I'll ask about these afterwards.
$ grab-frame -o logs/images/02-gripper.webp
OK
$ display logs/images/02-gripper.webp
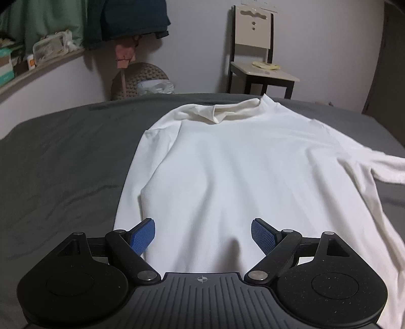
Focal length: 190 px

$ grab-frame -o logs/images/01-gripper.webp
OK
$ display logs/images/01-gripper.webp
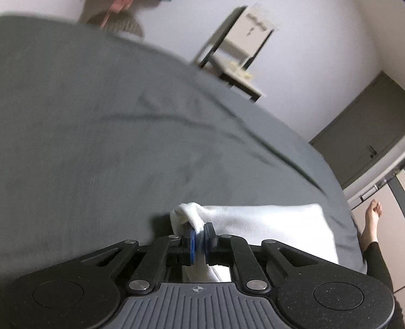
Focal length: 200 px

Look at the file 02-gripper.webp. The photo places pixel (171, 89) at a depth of 118.6 centimeters.
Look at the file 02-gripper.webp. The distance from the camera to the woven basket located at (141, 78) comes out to 127.4 centimeters.
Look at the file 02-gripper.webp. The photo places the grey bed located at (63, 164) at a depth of 24.0 centimeters.
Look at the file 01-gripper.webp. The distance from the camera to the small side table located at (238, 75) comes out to 136.5 centimeters.
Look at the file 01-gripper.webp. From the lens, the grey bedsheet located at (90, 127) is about 16.7 centimeters away.
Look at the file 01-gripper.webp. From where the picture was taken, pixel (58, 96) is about 16.3 centimeters away.
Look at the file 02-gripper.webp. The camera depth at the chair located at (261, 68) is 116.8 centimeters.
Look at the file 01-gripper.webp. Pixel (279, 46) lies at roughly 154.5 centimeters from the camera.
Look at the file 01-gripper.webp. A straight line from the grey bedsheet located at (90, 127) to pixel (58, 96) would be 6.0 centimeters long.
